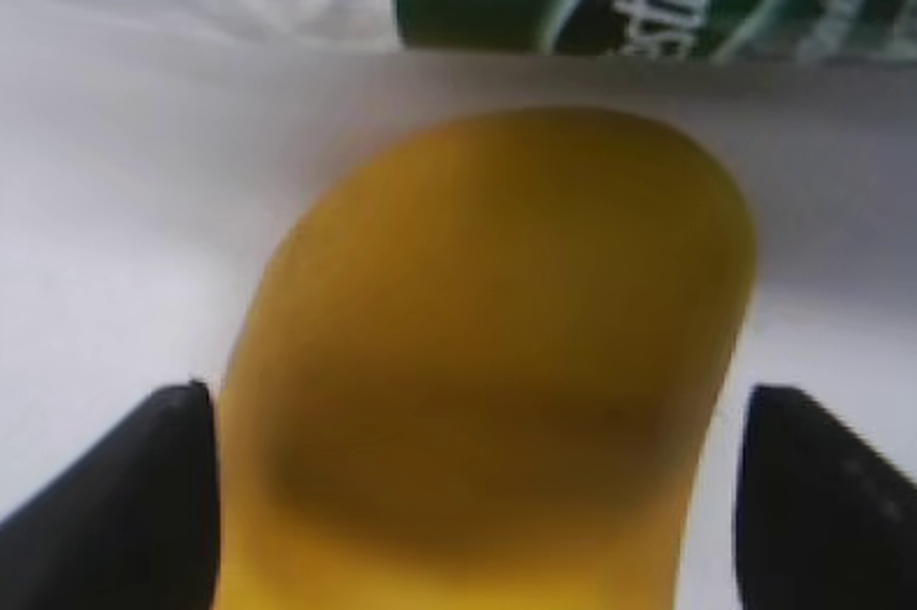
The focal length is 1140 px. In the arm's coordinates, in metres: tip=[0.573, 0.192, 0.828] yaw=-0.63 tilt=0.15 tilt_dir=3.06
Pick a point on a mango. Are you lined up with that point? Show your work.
Mango: at (495, 346)
Spot straight below the gripper: (485, 378)
Gap right in the picture ≈ 0.001 m
Gap up in the picture ≈ 0.003 m
Picture right, in the arm's axes = (cos(yaw), sin(yaw)) = (cos(-0.63), sin(-0.63)) = (0.808, -0.589)
Picture up, in the arm's axes = (-sin(yaw), cos(yaw)) = (0.589, 0.808)
Move = gap right × picture right + gap up × picture up = 0.001 × (0.808, -0.589) + 0.003 × (0.589, 0.808) = (0.003, 0.002) m
Goal = tip + move = (0.573, 0.192) + (0.003, 0.002) = (0.576, 0.194) m
Length of the move = √(0.003² + 0.002²) = 0.004 m
Lined up (within 0.02 m)? 0.004 < 0.02, so yes
